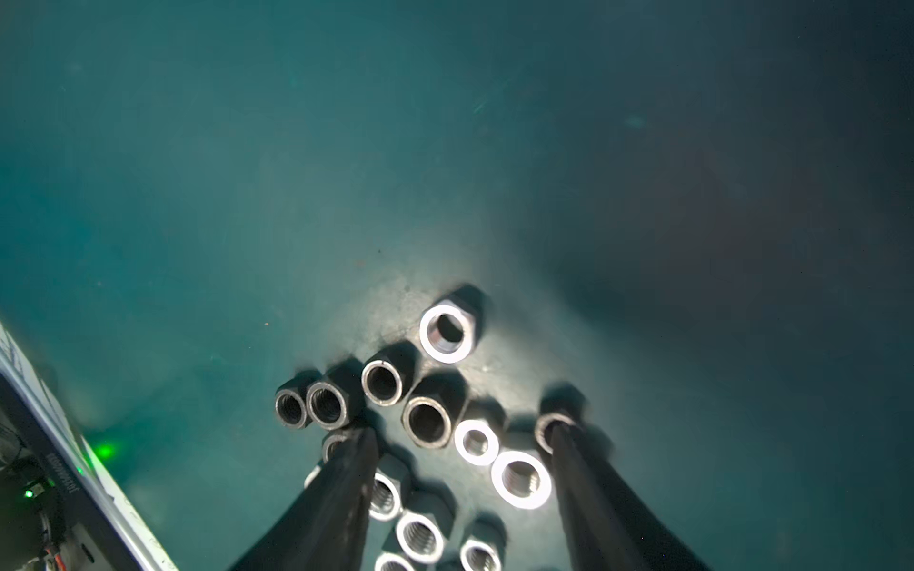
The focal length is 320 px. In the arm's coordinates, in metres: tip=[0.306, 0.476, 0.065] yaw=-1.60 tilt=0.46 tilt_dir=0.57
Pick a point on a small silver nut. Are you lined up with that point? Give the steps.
Small silver nut: at (426, 520)
Where the gripper would land: (495, 393)
Offset right in the picture ≈ -0.029 m
Offset up in the picture ≈ -0.056 m
Picture right, in the arm's axes = (cos(yaw), sin(yaw)) = (cos(-1.60), sin(-1.60)) = (-0.029, -1.000)
Picture up, in the arm's axes = (-sin(yaw), cos(yaw)) = (1.000, -0.029)
Move = offset right · picture right + offset up · picture up = -0.029 · (-0.029, -1.000) + (-0.056) · (1.000, -0.029) = (-0.055, 0.031) m
Target = tip + move = (0.306, 0.476) + (-0.055, 0.031) = (0.251, 0.507) m
Distance to move = √((-0.055)² + 0.031²) = 0.063 m
Lined up (within 0.02 m)? 0.063 ≥ 0.02, so no
